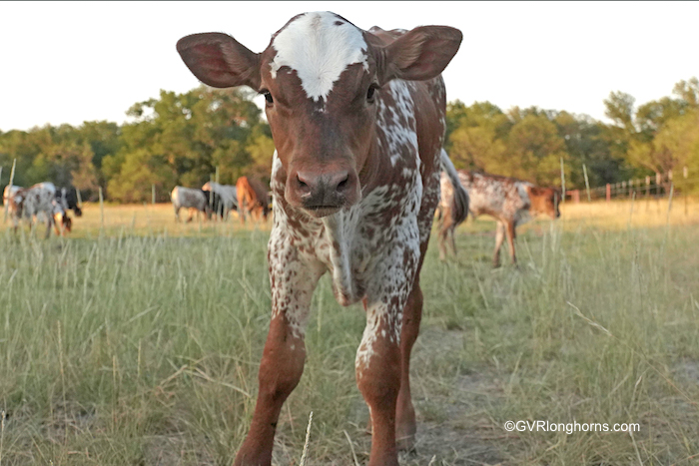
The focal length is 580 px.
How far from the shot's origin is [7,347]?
3279 mm

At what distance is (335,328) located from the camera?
15.0 ft

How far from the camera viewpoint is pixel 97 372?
3.21 meters

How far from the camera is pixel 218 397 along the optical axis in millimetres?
2969

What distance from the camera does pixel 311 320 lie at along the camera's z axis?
183 inches

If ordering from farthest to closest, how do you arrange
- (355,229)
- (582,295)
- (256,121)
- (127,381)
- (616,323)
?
1. (256,121)
2. (582,295)
3. (616,323)
4. (127,381)
5. (355,229)

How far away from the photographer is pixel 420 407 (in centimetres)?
333

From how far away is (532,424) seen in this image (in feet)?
9.44

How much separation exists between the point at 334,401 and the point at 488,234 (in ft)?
43.1

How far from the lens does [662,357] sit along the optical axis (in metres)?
3.51

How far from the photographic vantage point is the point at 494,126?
49.1 m

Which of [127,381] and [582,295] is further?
[582,295]

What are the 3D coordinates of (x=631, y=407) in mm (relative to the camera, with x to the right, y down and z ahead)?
(1350, 836, 2764)

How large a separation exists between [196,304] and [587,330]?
9.65 feet

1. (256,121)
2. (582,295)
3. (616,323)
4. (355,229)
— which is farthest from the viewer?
(256,121)

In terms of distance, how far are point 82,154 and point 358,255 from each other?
4904 cm

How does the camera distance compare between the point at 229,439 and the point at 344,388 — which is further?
the point at 344,388

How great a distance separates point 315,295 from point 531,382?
2.37 meters

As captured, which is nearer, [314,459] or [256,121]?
[314,459]

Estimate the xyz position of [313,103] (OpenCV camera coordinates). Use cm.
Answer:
(-13, -46, 203)

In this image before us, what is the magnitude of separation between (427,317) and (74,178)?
4397 centimetres

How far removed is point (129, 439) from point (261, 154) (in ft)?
132

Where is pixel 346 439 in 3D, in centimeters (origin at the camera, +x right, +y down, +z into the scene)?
(-2, 99, 277)
